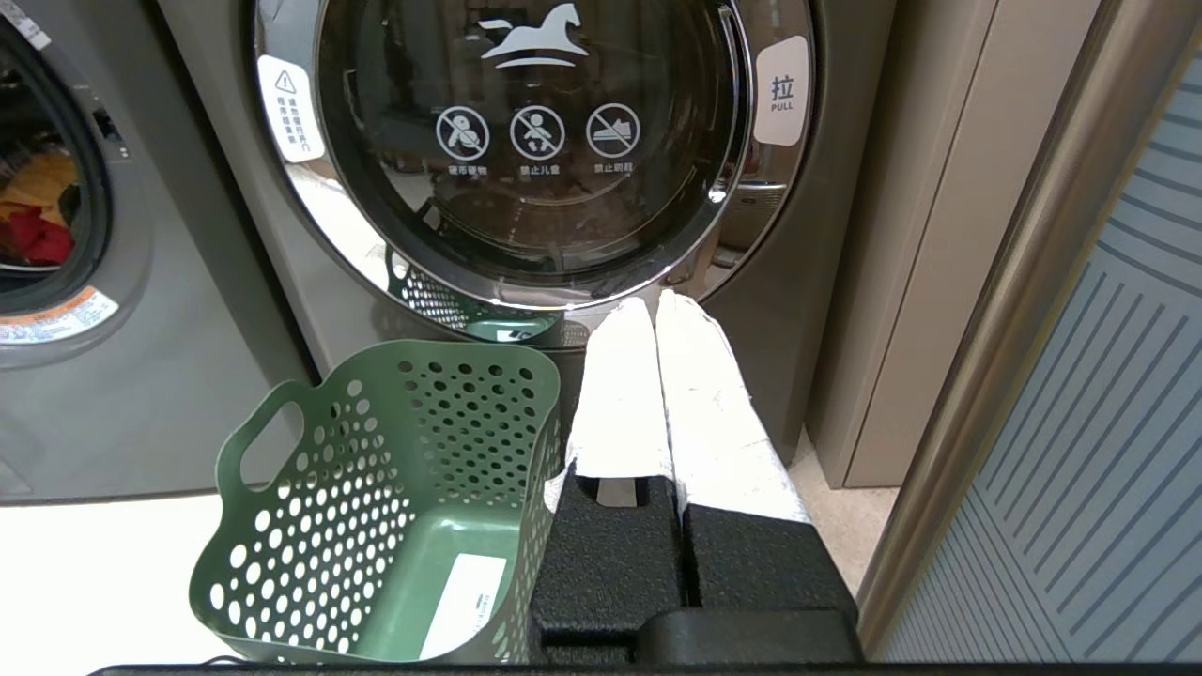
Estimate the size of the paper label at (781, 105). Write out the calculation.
Physical size ≈ 9.2 cm
Endpoints: (780, 144), (783, 40)
Size in pixels = √((783 − 780)² + (144 − 40)²) = 104 px
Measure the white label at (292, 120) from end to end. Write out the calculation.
Physical size ≈ 9.4 cm
Endpoints: (278, 59), (302, 161)
Size in pixels = √((302 − 278)² + (161 − 59)²) = 105 px
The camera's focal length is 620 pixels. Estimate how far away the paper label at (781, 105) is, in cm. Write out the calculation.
Depth = focal length × physical size / size in pixels = 620 × 9.2 / 104 = 54.8 cm
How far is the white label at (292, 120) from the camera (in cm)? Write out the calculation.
Depth = focal length × physical size / size in pixels = 620 × 9.4 / 105 = 55.5 cm
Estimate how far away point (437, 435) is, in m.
0.832
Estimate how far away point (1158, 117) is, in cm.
23.5
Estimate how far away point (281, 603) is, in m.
0.626
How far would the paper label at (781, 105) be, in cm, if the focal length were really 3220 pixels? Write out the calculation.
Depth = focal length × physical size / size in pixels = 3220 × 9.2 / 104 = 284.8 cm
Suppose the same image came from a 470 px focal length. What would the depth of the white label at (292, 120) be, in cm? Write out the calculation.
Depth = focal length × physical size / size in pixels = 470 × 9.4 / 105 = 42.1 cm
